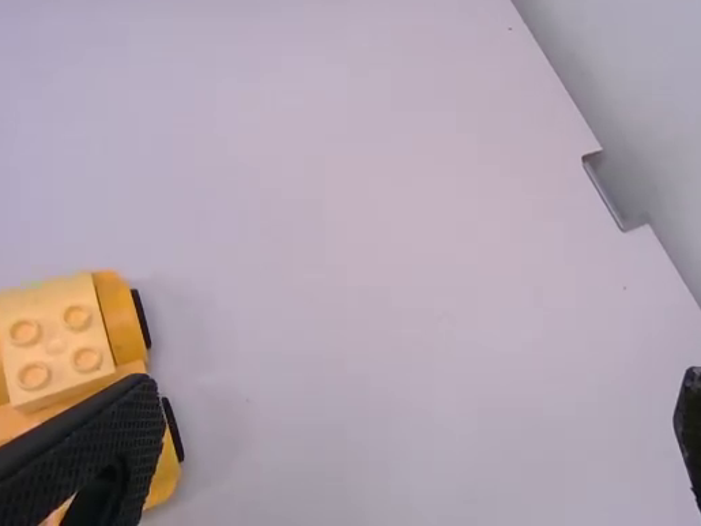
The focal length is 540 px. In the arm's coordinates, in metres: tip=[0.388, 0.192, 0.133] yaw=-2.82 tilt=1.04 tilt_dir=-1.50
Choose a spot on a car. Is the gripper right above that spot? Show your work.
Car: pixel (66, 342)
Where the gripper would land: (265, 470)
Gap right in the image ≈ -0.083 m
Gap up in the image ≈ 0.036 m
Image right, in the arm's axes = (cos(yaw), sin(yaw)) = (cos(-2.82), sin(-2.82)) = (-0.949, -0.316)
Image up, in the arm's axes = (-sin(yaw), cos(yaw)) = (0.316, -0.949)
Move = gap right · image right + gap up · image up = -0.083 · (-0.949, -0.316) + 0.036 · (0.316, -0.949) = (0.090, -0.008) m
Goal = tip + move = (0.388, 0.192) + (0.090, -0.008) = (0.478, 0.184) m
Length of the move = √(0.090² + (-0.008)²) = 0.090 m
Lined up (within 0.02 m)? 0.090 ≥ 0.02, so no
